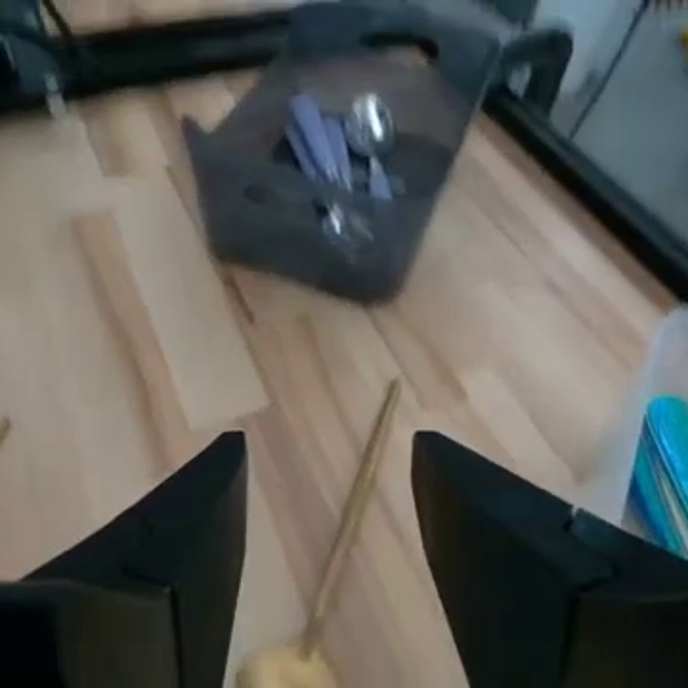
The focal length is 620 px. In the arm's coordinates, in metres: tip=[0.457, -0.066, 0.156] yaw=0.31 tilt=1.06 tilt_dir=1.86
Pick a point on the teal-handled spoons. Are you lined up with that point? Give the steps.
Teal-handled spoons: pixel (671, 480)
Spot straight below the gripper: (297, 671)
Offset right in the image ≈ 0.159 m
Offset up in the image ≈ 0.070 m
Image right, in the arm's axes = (cos(yaw), sin(yaw)) = (cos(0.31), sin(0.31)) = (0.952, 0.305)
Image up, in the arm's axes = (-sin(yaw), cos(yaw)) = (-0.305, 0.952)
Move = offset right * image right + offset up * image up = 0.159 * (0.952, 0.305) + 0.070 * (-0.305, 0.952) = (0.130, 0.115) m
Target = tip + move = (0.457, -0.066) + (0.130, 0.115) = (0.587, 0.049) m
Distance to move = sqrt(0.130^2 + 0.115^2) = 0.174 m
Lined up (within 0.02 m)? 0.174 >= 0.02, so no
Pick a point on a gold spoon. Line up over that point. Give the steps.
Gold spoon: pixel (333, 557)
Spot straight below the gripper: (297, 671)
Offset right in the image ≈ 0.015 m
Offset up in the image ≈ 0.044 m
Image right, in the arm's axes = (cos(yaw), sin(yaw)) = (cos(0.31), sin(0.31)) = (0.952, 0.305)
Image up, in the arm's axes = (-sin(yaw), cos(yaw)) = (-0.305, 0.952)
Move = offset right * image right + offset up * image up = 0.015 * (0.952, 0.305) + 0.044 * (-0.305, 0.952) = (0.001, 0.046) m
Target = tip + move = (0.457, -0.066) + (0.001, 0.046) = (0.458, -0.020) m
Distance to move = sqrt(0.001^2 + 0.046^2) = 0.046 m
Lined up before the move (within 0.02 m)? 0.046 >= 0.02, so no
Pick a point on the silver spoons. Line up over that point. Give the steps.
Silver spoons: pixel (333, 150)
Spot straight below the gripper: (297, 671)
Offset right in the image ≈ 0.028 m
Offset up in the image ≈ 0.320 m
Image right, in the arm's axes = (cos(yaw), sin(yaw)) = (cos(0.31), sin(0.31)) = (0.952, 0.305)
Image up, in the arm's axes = (-sin(yaw), cos(yaw)) = (-0.305, 0.952)
Move = offset right * image right + offset up * image up = 0.028 * (0.952, 0.305) + 0.320 * (-0.305, 0.952) = (-0.071, 0.313) m
Target = tip + move = (0.457, -0.066) + (-0.071, 0.313) = (0.386, 0.247) m
Distance to move = sqrt((-0.071)^2 + 0.313^2) = 0.321 m
Lined up before the move (within 0.02 m)? 0.321 >= 0.02, so no
